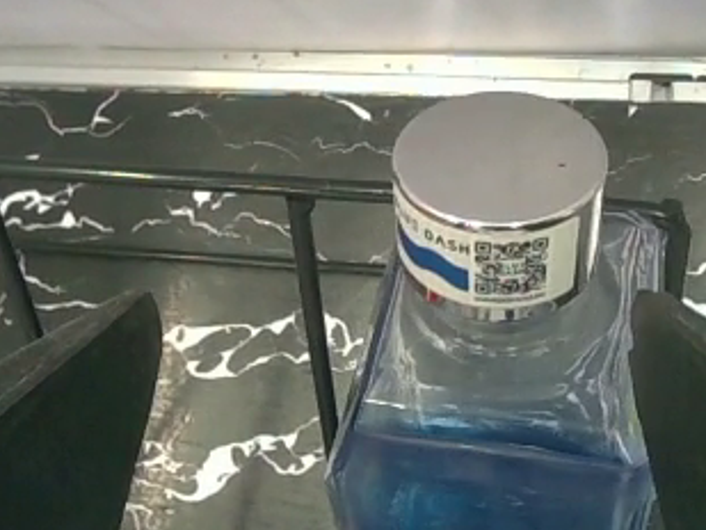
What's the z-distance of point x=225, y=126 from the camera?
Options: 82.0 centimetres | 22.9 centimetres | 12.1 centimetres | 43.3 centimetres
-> 43.3 centimetres
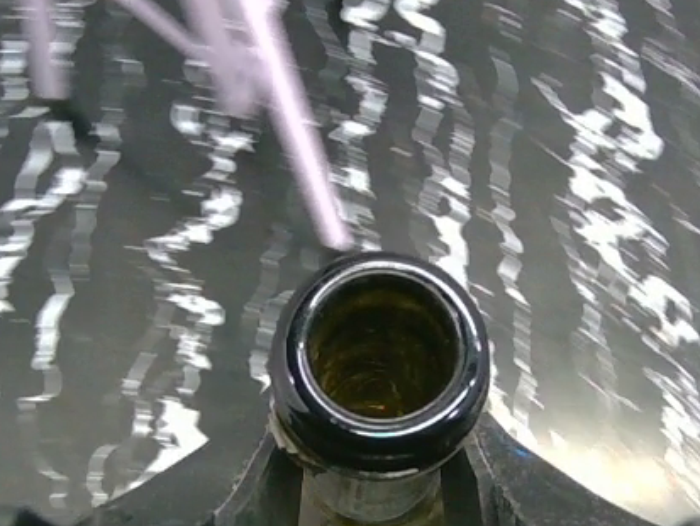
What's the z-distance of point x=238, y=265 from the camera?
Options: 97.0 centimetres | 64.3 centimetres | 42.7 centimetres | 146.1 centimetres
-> 42.7 centimetres
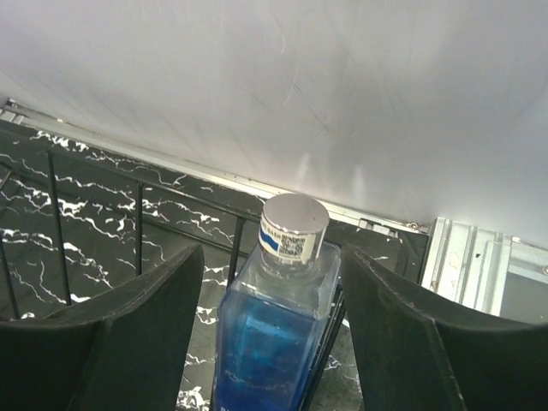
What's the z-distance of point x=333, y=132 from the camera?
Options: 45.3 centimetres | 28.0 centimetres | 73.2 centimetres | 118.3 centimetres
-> 28.0 centimetres
